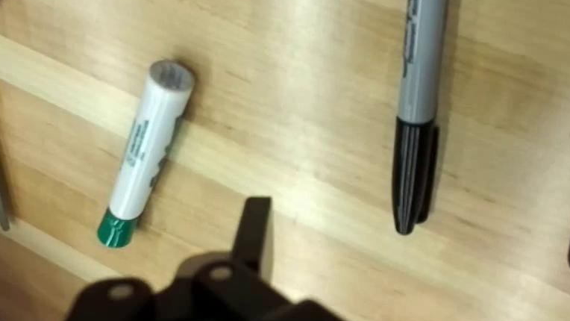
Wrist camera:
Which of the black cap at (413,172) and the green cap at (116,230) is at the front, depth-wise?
That's the black cap.
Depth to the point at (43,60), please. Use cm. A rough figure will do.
27 centimeters, roughly.
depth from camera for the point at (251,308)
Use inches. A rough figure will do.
Approximately 4 inches.
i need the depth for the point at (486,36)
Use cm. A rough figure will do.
About 16 centimeters.
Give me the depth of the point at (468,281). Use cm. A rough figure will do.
About 22 centimeters.
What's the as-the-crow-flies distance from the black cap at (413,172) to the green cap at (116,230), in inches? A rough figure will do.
7 inches
